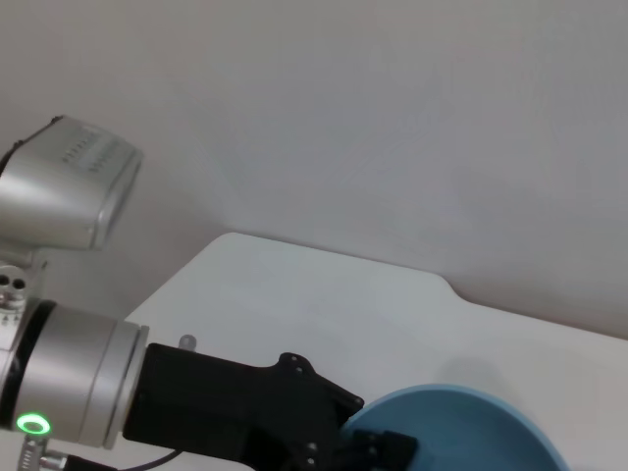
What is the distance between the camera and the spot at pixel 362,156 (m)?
0.512 m
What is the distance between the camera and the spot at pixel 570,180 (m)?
0.394 m
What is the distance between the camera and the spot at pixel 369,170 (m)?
0.519 m
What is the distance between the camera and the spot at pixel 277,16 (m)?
0.455 m
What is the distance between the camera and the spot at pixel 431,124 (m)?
0.437 m
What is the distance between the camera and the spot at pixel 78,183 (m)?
0.252 m
